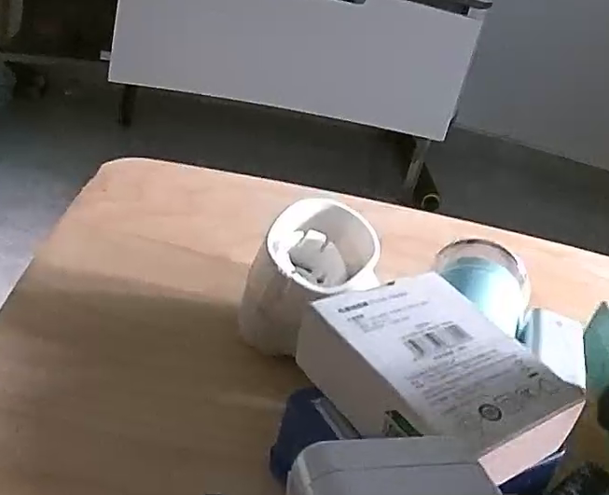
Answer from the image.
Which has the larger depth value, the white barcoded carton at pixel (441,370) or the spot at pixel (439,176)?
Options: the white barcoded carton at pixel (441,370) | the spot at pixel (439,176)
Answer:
the spot at pixel (439,176)
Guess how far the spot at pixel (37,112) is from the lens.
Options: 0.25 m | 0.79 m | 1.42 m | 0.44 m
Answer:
1.42 m
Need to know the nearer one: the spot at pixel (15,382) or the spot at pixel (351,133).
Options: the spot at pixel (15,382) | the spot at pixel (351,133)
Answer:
the spot at pixel (15,382)
